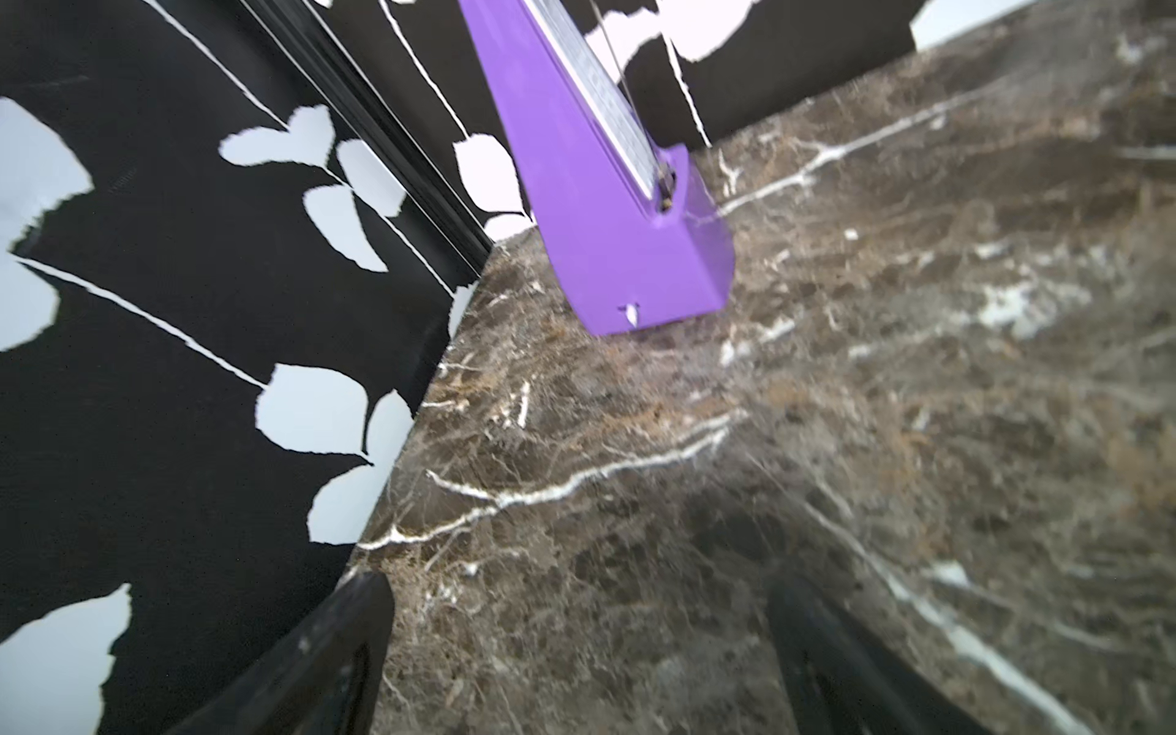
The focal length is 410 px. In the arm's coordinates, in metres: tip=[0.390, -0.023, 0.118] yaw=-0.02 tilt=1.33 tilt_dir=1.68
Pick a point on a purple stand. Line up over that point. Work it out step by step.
Purple stand: at (610, 223)
Where the gripper would land: (708, 683)
Offset right in the image ~ 0.013 m (measured parallel to the ground, though from here the point appears left of the landing spot)
Offset up in the image ~ 0.197 m
Image right, in the arm's axes = (cos(yaw), sin(yaw)) = (cos(-0.02), sin(-0.02)) = (1.000, -0.020)
Image up, in the arm's axes = (-sin(yaw), cos(yaw)) = (0.020, 1.000)
Move = offset right * image right + offset up * image up = 0.013 * (1.000, -0.020) + 0.197 * (0.020, 1.000) = (0.017, 0.197) m
Goal = tip + move = (0.390, -0.023) + (0.017, 0.197) = (0.407, 0.174) m
Distance to move = sqrt(0.017**2 + 0.197**2) = 0.198 m
Lined up already (within 0.02 m)? 0.198 >= 0.02, so no
